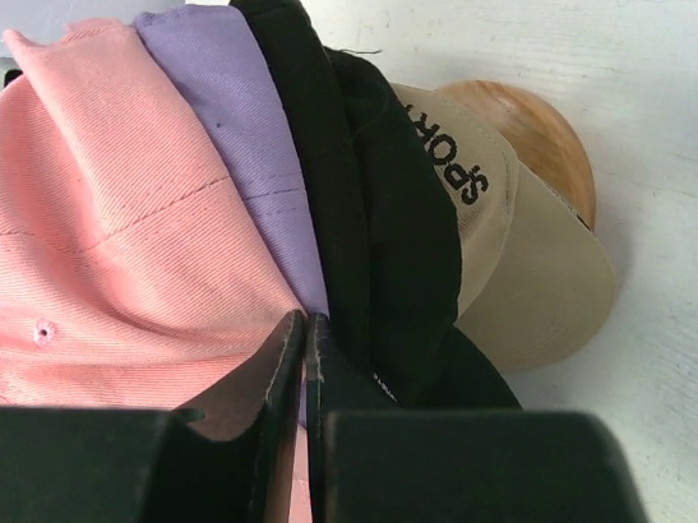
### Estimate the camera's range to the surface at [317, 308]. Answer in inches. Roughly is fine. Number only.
5

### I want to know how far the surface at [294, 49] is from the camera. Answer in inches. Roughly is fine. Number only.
6

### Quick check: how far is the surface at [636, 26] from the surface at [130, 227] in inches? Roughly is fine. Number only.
10

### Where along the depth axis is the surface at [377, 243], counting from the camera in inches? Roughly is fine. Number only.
6

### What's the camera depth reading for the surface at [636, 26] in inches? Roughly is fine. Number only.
9

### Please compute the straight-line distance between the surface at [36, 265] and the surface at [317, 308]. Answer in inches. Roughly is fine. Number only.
3

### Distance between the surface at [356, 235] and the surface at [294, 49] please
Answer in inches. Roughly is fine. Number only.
2

